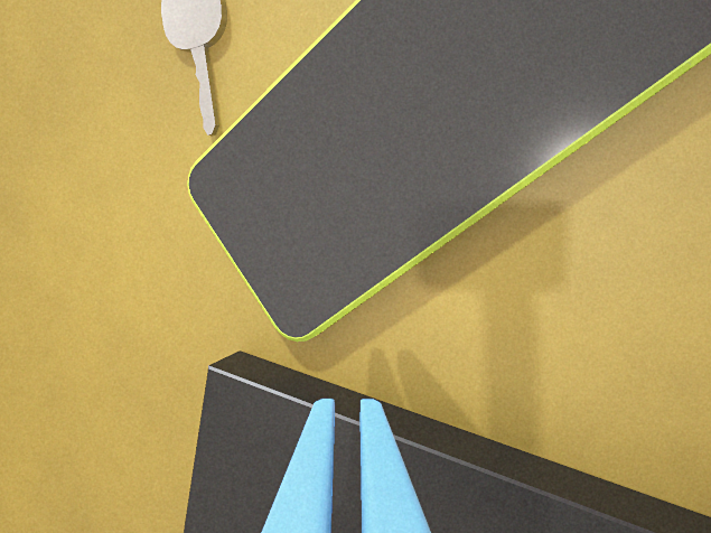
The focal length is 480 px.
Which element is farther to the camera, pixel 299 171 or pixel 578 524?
pixel 299 171

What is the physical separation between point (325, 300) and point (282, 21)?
97 millimetres

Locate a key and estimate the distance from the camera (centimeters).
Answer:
(195,37), 17.4 centimeters

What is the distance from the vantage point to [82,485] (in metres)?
0.225

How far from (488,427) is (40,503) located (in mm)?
223

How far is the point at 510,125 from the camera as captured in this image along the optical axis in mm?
137

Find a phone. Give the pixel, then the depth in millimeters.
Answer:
[422, 133], 146 millimeters

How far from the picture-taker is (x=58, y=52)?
0.662ft

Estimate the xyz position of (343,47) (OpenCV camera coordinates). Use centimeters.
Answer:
(-0.4, -6.9, 15.1)

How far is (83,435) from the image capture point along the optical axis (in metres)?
0.221

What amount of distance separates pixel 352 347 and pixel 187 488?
101 millimetres

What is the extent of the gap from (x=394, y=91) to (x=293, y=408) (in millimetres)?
105

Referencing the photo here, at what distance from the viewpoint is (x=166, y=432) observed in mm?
204

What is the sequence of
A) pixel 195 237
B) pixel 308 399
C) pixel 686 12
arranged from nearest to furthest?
pixel 686 12 < pixel 308 399 < pixel 195 237

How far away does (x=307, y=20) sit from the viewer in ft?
0.534

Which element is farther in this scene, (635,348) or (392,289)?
(392,289)

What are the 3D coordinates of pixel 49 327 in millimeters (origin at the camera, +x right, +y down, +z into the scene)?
(-140, 28, 221)

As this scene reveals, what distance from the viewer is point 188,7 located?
6.85 inches

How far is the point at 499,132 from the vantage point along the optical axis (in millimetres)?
138
